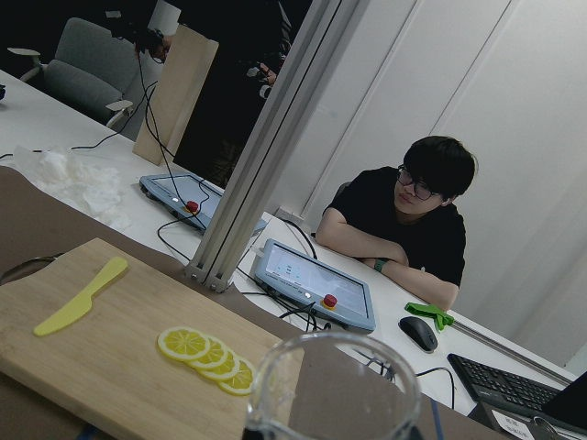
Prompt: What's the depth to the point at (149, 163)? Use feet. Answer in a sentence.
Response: From the lens, the point at (149, 163) is about 4.1 ft away.

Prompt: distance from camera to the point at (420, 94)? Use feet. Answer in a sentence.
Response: In camera coordinates, the point at (420, 94) has a depth of 7.6 ft.

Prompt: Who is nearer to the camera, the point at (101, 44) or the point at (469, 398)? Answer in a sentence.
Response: Of the point at (469, 398) and the point at (101, 44), the one nearer the lens is the point at (469, 398).

